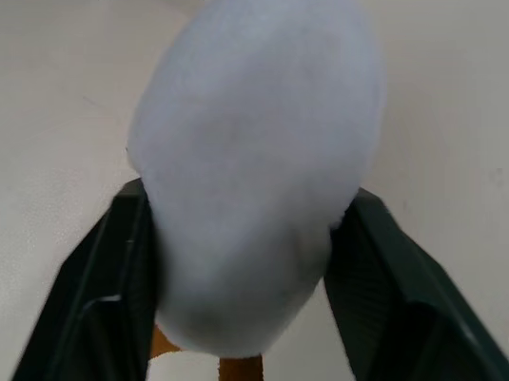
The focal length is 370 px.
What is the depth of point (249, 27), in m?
0.066
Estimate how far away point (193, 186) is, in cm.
6.7
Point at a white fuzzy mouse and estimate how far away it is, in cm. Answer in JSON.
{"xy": [256, 126], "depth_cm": 6.3}
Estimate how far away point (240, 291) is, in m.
0.068
